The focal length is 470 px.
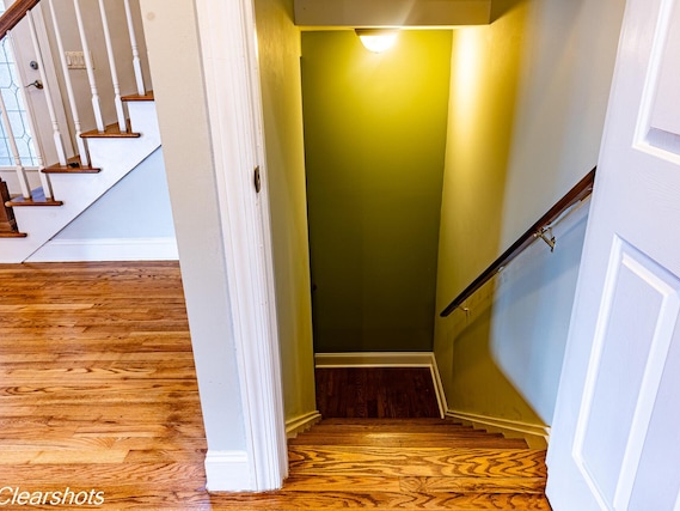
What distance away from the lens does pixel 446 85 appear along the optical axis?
3314 mm

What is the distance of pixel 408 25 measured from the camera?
7.36 feet

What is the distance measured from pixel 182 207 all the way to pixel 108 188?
209cm

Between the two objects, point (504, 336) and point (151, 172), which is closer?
point (504, 336)

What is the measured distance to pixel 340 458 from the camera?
1.52 m

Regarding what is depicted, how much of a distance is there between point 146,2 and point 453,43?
270cm

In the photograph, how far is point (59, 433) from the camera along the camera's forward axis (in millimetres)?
1638

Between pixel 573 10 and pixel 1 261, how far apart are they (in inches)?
134

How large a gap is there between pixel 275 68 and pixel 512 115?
1.01 meters

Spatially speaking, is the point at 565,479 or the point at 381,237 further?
the point at 381,237

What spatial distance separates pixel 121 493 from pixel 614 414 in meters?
1.34

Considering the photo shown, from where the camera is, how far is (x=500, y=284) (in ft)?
7.19

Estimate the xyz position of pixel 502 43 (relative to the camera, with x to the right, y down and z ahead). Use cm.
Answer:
(73, -94, 206)

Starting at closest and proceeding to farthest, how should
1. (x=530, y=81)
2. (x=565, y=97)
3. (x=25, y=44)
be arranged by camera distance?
(x=565, y=97)
(x=530, y=81)
(x=25, y=44)

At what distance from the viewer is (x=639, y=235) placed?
0.88m

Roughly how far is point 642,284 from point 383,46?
2.47 metres

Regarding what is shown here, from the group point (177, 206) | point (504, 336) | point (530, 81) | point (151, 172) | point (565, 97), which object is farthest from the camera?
point (151, 172)

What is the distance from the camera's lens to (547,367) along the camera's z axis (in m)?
1.60

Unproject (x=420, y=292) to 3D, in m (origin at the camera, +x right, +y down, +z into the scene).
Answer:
(0.68, 0.31, 3.94)

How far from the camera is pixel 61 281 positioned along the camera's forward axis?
2813mm

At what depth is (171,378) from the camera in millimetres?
1945

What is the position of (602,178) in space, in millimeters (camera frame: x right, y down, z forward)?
(587, -171, 1027)

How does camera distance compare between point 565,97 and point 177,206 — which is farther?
point 565,97
